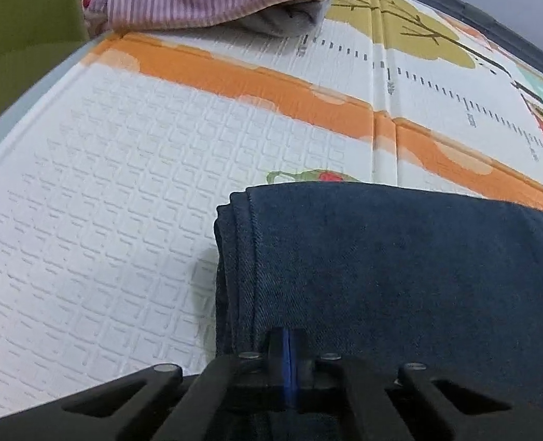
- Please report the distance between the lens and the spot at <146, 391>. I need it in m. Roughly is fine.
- About 0.08 m.
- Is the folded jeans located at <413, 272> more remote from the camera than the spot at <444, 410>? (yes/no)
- yes
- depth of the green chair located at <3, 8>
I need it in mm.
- The green chair located at <3, 8> sits about 701 mm away.
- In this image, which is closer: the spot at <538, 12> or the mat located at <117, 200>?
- The nearer one is the mat located at <117, 200>.
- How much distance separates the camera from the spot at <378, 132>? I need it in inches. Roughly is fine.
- It's 13 in away.
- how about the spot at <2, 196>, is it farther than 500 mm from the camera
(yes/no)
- no
